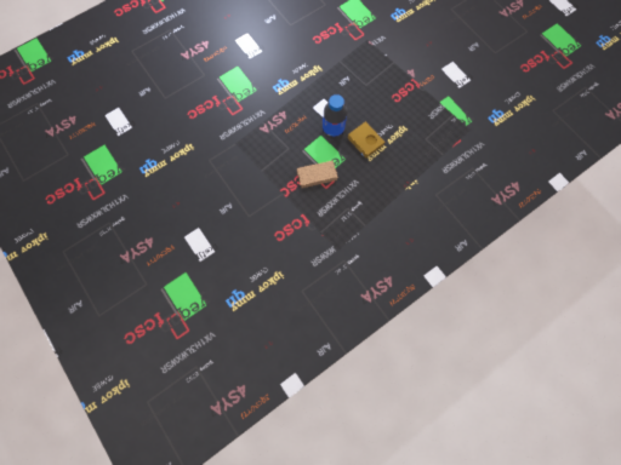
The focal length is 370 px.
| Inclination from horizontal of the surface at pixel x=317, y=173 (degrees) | 1 degree |
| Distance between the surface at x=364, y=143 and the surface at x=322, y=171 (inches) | 5 inches |
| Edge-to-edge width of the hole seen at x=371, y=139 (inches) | 1 inch |
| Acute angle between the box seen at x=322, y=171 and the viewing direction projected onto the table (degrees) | 76 degrees |
